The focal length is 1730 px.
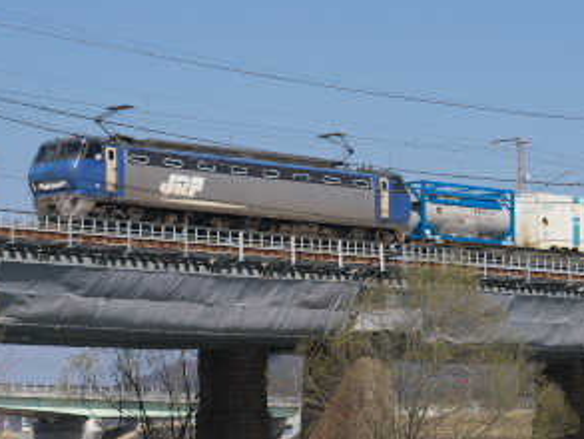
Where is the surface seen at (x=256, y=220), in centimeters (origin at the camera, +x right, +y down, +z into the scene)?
(-155, 5, 7561)

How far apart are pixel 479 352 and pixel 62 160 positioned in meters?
18.6

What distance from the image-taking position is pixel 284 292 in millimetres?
71762

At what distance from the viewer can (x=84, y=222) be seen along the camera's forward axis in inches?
2654

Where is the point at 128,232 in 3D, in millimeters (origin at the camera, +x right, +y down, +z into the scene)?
(-6153, 492, 66032)

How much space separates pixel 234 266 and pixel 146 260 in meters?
4.11

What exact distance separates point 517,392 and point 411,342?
16.2 feet

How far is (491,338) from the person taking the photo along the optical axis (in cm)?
7073

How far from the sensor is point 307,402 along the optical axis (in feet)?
249

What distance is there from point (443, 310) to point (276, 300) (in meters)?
7.01

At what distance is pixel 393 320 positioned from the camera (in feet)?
236

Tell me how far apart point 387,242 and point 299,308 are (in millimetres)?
8456

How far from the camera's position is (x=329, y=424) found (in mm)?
74757

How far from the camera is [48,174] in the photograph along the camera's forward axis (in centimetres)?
7124

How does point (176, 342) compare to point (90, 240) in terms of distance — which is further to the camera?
point (176, 342)

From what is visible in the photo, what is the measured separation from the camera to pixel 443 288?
70241mm

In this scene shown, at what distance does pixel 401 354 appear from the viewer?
72.2 meters

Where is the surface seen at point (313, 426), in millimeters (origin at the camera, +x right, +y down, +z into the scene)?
(969, 9063, 76182)

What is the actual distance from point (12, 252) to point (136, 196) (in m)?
7.99
